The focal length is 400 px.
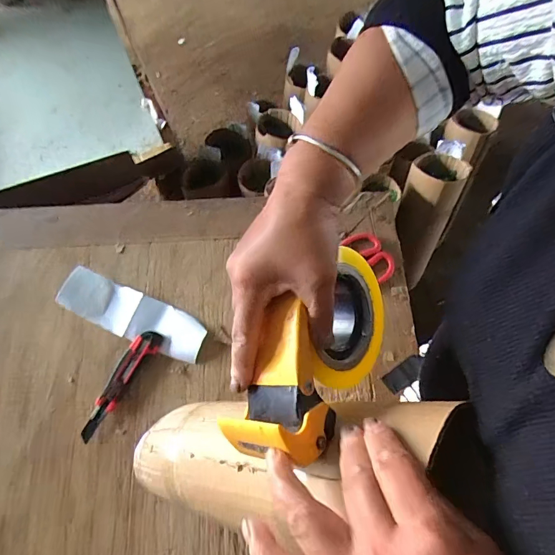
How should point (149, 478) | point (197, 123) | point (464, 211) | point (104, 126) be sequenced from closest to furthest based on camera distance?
point (149, 478) < point (104, 126) < point (464, 211) < point (197, 123)

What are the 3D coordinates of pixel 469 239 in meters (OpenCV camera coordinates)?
(0.651, -0.130, 1.343)

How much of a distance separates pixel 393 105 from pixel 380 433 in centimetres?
22.8

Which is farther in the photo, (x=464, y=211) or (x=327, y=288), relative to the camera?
(x=464, y=211)

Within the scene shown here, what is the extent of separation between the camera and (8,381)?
62.9cm

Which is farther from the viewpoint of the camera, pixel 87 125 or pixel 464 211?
pixel 464 211

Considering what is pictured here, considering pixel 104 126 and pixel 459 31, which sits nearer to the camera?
pixel 459 31

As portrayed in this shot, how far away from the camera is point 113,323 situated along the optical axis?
660 millimetres

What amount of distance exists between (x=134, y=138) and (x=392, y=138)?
0.922 metres

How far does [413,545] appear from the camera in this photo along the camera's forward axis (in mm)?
177

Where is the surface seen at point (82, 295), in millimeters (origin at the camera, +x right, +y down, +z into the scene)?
(-323, 31, 656)

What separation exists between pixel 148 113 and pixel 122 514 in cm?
96.3

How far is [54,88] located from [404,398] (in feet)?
3.619

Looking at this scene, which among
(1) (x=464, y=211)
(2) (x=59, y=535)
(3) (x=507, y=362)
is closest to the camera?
(3) (x=507, y=362)

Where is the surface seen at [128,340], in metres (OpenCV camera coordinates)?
(-0.247, 0.105, 0.653)

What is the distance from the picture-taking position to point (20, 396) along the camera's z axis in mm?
620

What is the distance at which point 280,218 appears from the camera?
27.8cm

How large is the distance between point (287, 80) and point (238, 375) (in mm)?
1197

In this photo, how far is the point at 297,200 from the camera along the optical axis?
0.280m

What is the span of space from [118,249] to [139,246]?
3.6cm

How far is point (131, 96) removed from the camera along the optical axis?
1.089 m

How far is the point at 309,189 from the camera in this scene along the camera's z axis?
280mm

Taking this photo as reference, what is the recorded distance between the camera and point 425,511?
7.32 inches
